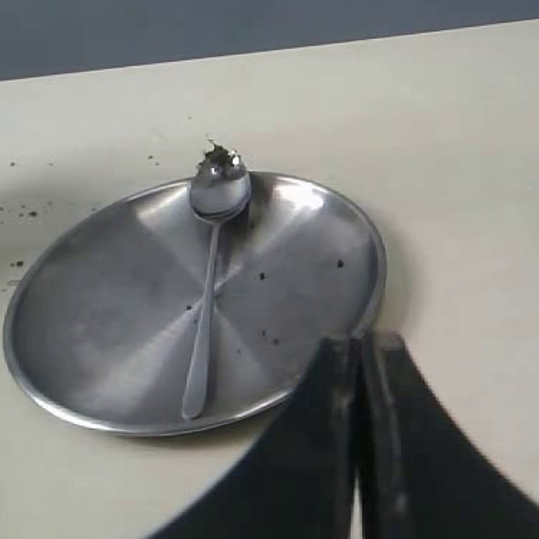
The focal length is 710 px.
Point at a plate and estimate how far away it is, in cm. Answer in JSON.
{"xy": [102, 311], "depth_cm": 39.8}
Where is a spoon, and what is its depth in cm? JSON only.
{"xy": [220, 184], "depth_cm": 44.4}
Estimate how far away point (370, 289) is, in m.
0.388
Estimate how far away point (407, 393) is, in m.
0.094
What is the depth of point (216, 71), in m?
0.668
